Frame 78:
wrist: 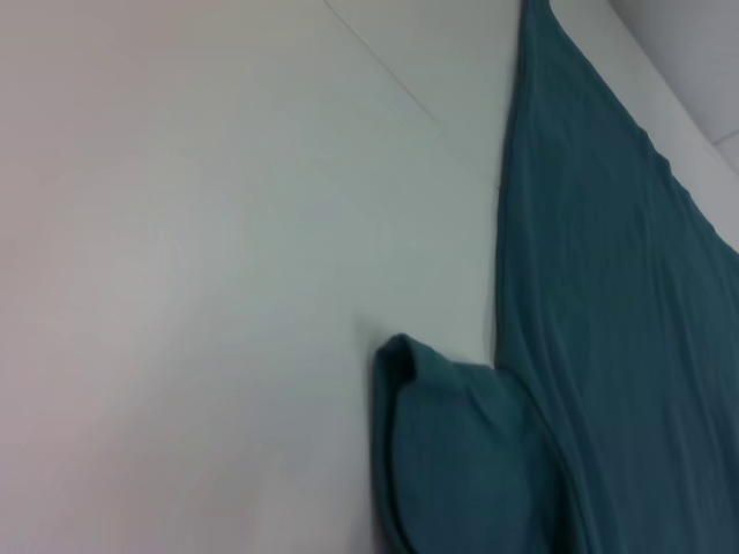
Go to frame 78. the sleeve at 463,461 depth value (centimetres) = 25.1
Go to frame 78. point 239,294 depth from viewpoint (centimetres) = 20.8
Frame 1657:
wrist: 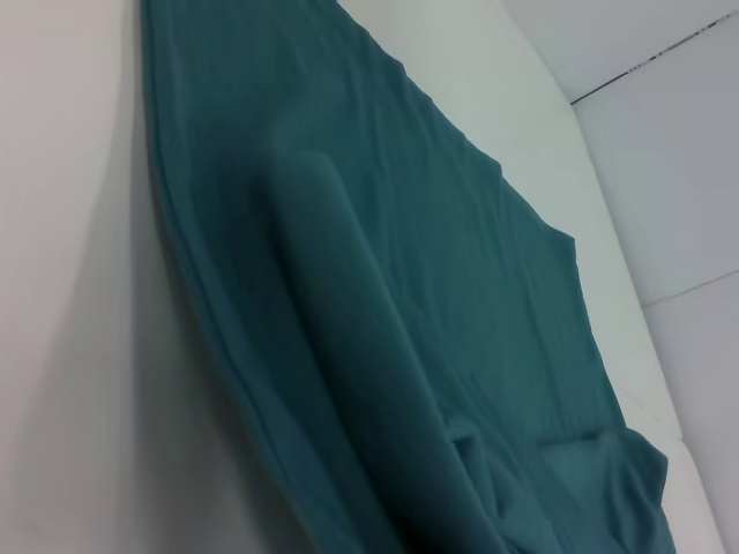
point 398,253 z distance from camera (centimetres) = 39.3
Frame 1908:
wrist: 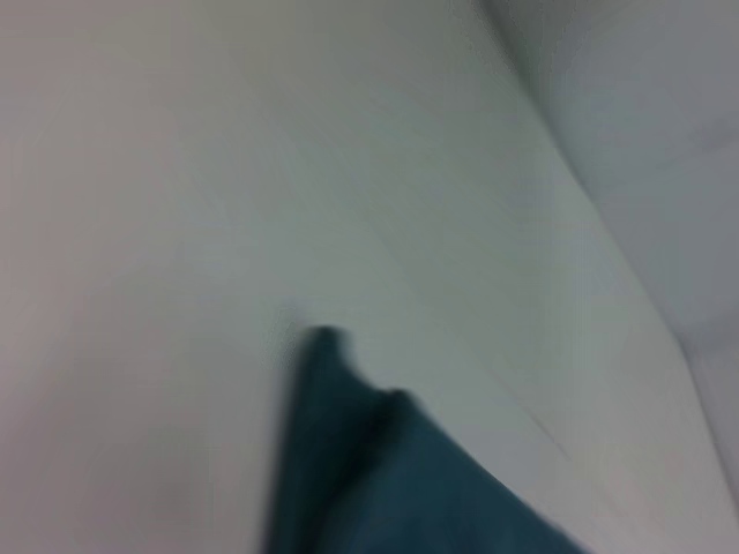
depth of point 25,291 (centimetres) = 17.6
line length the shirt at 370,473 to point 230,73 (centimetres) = 17.0
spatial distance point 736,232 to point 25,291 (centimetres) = 103.6
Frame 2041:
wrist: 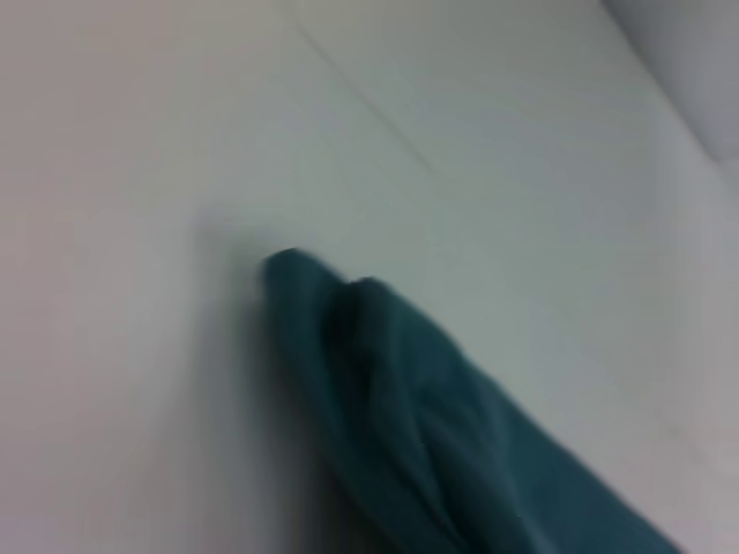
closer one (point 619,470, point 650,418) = point 619,470
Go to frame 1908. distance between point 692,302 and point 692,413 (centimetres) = 18.3
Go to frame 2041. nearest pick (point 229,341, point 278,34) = point 229,341
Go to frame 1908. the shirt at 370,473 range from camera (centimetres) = 26.6
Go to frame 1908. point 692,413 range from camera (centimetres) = 100.5
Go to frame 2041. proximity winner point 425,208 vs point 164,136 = point 164,136
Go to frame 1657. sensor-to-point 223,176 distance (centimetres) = 28.4
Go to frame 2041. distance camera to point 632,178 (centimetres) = 70.6
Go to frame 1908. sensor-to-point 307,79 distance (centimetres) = 35.4
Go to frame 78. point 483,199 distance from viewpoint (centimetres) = 36.4
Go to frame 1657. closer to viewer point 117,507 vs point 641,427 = point 117,507
